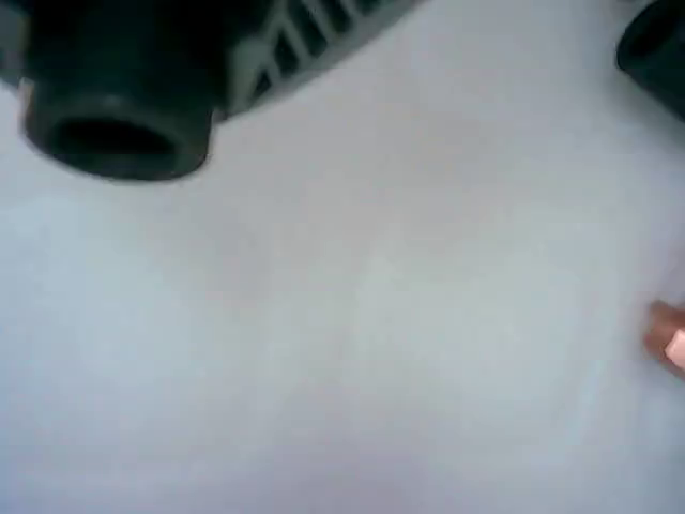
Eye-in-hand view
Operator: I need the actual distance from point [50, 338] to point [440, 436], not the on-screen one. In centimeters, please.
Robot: 16.1 centimeters.
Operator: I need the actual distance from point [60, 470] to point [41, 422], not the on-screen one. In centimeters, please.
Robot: 2.0 centimeters.
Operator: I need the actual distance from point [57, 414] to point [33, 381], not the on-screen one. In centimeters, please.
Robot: 1.8 centimeters.
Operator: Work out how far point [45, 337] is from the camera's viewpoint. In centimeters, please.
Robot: 19.9 centimeters.
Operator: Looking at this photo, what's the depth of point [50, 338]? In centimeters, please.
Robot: 19.9 centimeters.
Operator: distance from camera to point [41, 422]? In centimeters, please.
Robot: 19.1 centimeters.
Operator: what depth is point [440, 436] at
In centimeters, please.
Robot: 17.9 centimeters.
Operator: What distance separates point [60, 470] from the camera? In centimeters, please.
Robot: 18.6 centimeters.
